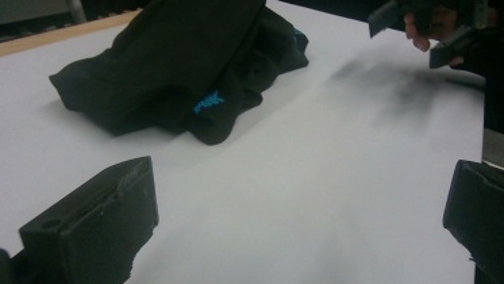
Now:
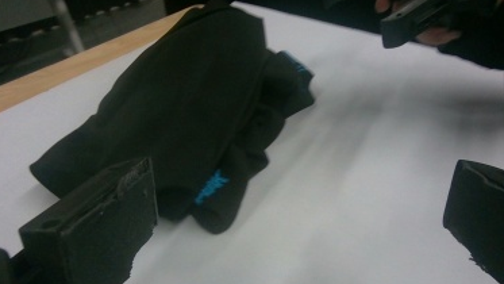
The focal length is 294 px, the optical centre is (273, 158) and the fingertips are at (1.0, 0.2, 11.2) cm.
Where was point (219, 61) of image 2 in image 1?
[222, 0]
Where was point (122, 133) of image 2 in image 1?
[133, 57]
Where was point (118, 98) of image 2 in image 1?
[131, 34]
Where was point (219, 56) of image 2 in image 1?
out of view
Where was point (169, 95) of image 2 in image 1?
[177, 27]
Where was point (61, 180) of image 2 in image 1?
[77, 89]
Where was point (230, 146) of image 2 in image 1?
[227, 67]
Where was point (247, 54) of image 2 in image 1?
out of view
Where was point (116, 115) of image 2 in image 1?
[129, 47]
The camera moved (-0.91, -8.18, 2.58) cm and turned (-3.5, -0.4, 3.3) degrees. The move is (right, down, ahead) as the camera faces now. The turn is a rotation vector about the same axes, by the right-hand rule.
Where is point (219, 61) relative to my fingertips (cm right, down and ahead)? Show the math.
Match in image 1: (222, 0)
Lens distortion: small
Corrected for the turn = (222, 0) rotated by (3.5, 0.4, -3.3) degrees = (212, -20)
Shift in y = -20 − 61 = -81 px
Pixels from centre = -20 − 158 = -178 px
Depth = (focal length × move down − pixels from centre × move ahead) ÷ shift = (294 × (-8.18) − (-178) × 2.58) ÷ (-81) = (-2404.92 − (-459.24)) ÷ (-81) = -1945.68 ÷ (-81) = 24.0 cm
Right of the camera = (x − centre x) × depth ÷ focal length = (219 − 273) × 24.0 ÷ 294 = -4.4 cm
Down from the camera = (y − centre y) × depth ÷ focal length = (61 − 158) × 24.0 ÷ 294 = -7.9 cm
From the fingertips = (right, down, depth) − fingertips = (-4.4, -7.9, 24.0) − (1.0, 0.2, 11.2) = (-5.4, -8.1, 12.8) cm
Between the fingers? no
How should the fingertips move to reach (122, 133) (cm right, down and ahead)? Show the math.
Match in image 1: (133, 57)
Lens distortion: small
Corrected for the turn = (133, 57) rotated by (3.5, 0.4, -3.3) degrees = (126, 45)
Shift in y = 45 − 133 = -88 px
Pixels from centre = 45 − 158 = -113 px
Depth = (focal length × move down − pixels from centre × move ahead) ÷ shift = (294 × (-8.18) − (-113) × 2.58) ÷ (-88) = (-2404.92 − (-291.54)) ÷ (-88) = -2113.38 ÷ (-88) = 24.0 cm
Right of the camera = (x − centre x) × depth ÷ focal length = (122 − 273) × 24.0 ÷ 294 = -12.3 cm
Down from the camera = (y − centre y) × depth ÷ focal length = (133 − 158) × 24.0 ÷ 294 = -2.0 cm
From the fingertips = (right, down, depth) − fingertips = (-12.3, -2.0, 24.0) − (1.0, 0.2, 11.2) = (-13.3, -2.2, 12.8) cm
Between the fingers? no
